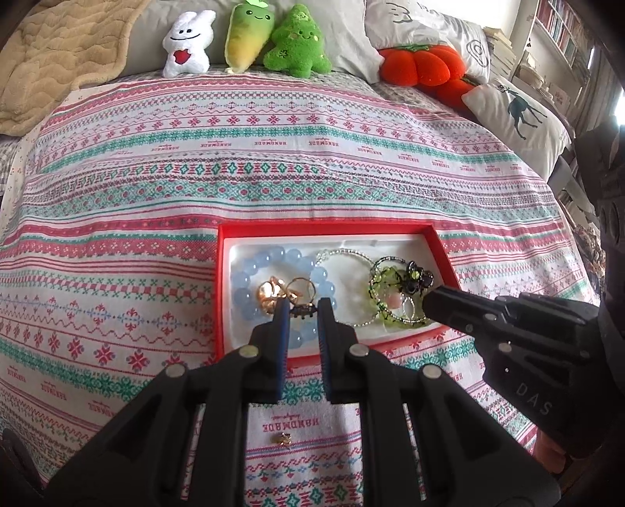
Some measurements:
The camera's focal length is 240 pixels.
Tell me the distance from the viewpoint to the dark charm at (x=418, y=277). (Unit: cm) Leave out the unit.
=> 16.4
please estimate depth for the orange pumpkin cushion at (x=422, y=64)
(Unit: cm) Leave out the unit.
=> 51.5
In this image, is the dark ornament at (x=301, y=291) over 30 cm away from the camera?
=> No
what depth is the red box at (x=219, y=273) at
(Unit: cm) Leave out the unit.
=> 14.0
Compute the norm of the vector from the dark ornament at (x=301, y=291) to the orange pumpkin cushion at (x=422, y=64). (Unit: cm) Leave out the unit.
=> 78.3
The surface at (x=202, y=321) and the surface at (x=156, y=122): which of them is farther from the lens?
=> surface at (x=156, y=122)
How much is the distance from the red box at (x=219, y=273) to the surface at (x=349, y=417)? (Unit: cm) Leave out the unit.
=> 13.9
How far away does the surface at (x=349, y=417) sit from the point where this was shot? (Unit: cm) Leave out the unit.
=> 14.1
